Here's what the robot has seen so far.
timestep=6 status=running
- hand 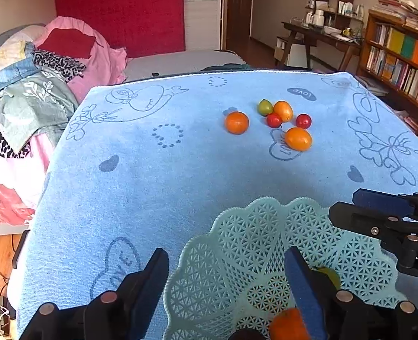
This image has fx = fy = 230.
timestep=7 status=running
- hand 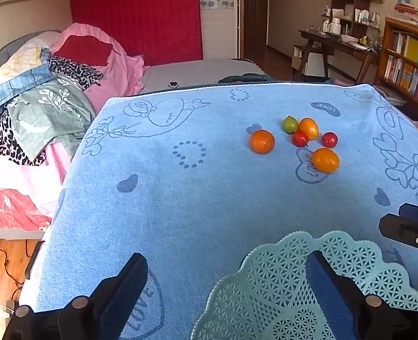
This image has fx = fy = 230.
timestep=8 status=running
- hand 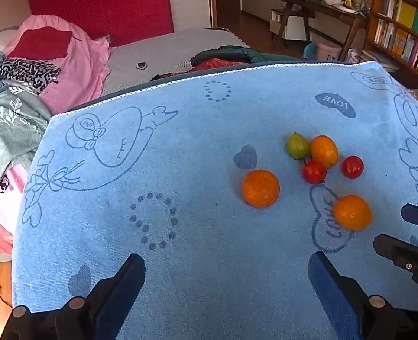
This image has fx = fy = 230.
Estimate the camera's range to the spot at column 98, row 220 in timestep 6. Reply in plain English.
The estimated depth of the spot at column 98, row 220 in timestep 6 from the camera is 249 mm.
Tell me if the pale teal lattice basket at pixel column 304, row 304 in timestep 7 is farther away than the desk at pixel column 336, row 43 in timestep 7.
no
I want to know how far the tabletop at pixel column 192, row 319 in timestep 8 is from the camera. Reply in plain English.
From the lens, the tabletop at pixel column 192, row 319 in timestep 8 is about 166 mm away.
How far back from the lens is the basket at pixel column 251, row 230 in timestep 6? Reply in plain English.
The camera is separated from the basket at pixel column 251, row 230 in timestep 6 by 207 mm.
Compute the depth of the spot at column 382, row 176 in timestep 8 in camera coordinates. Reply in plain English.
From where the picture was taken, the spot at column 382, row 176 in timestep 8 is about 247 mm away.
